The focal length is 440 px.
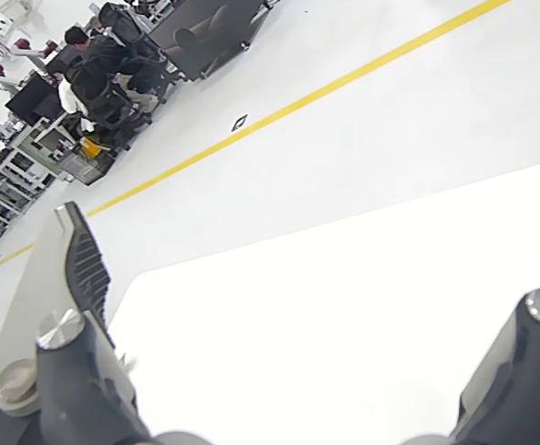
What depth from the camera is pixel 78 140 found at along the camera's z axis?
11.256 feet

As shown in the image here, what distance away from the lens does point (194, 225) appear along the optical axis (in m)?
2.26

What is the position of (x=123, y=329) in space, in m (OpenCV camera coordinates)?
(-0.244, 0.175, 0.764)

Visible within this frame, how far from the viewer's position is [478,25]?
1.59m

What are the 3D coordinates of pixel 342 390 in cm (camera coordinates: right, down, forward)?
(6.1, 14.8, 39.5)

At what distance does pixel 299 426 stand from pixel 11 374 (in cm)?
36.4

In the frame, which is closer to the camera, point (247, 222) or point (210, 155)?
point (247, 222)

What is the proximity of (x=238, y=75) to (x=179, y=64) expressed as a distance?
1.415ft

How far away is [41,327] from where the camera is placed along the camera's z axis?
0.298 ft

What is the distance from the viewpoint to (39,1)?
5356 mm

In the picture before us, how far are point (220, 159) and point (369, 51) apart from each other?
1.04 meters

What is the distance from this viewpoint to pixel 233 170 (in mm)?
2379

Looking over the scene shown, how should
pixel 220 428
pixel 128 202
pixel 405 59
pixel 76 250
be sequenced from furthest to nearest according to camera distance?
pixel 128 202, pixel 405 59, pixel 220 428, pixel 76 250

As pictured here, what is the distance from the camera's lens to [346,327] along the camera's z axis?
0.43 metres

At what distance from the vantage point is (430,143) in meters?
1.42

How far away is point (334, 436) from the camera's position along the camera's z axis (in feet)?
1.24

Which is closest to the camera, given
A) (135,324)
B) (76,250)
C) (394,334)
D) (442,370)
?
(76,250)

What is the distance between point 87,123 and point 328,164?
2.36 metres

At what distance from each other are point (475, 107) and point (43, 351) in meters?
1.51

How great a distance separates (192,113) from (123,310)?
2.84m

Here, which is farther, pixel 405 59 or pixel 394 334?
pixel 405 59

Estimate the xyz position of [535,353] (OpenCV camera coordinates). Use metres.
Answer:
(0.042, 0.021, 0.067)

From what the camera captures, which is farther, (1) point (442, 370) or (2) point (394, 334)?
(2) point (394, 334)
